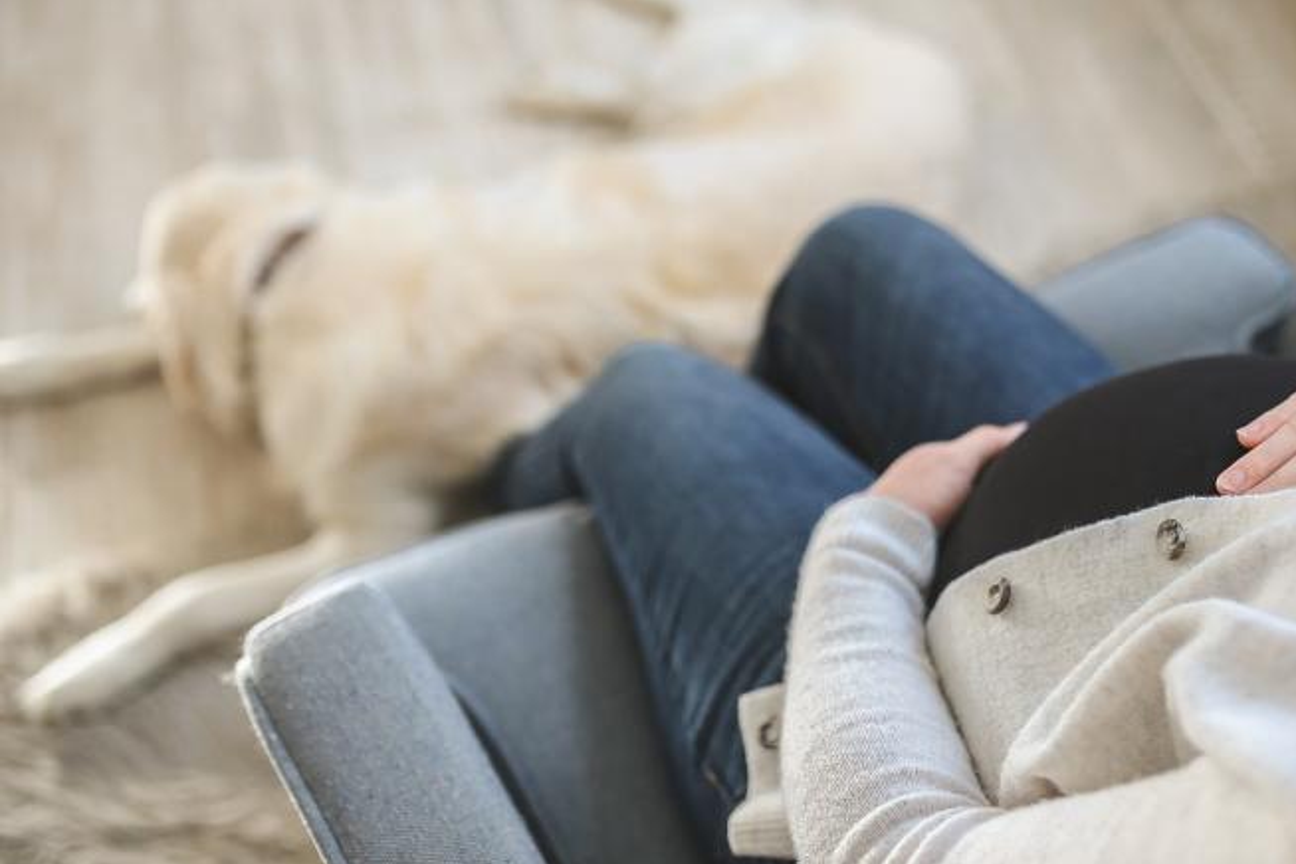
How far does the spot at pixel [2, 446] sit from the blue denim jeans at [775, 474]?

0.80 meters

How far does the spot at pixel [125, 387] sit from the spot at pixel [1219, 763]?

1.18 meters

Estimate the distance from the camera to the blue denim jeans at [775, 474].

1.10 meters

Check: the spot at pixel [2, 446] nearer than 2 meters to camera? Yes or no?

Yes

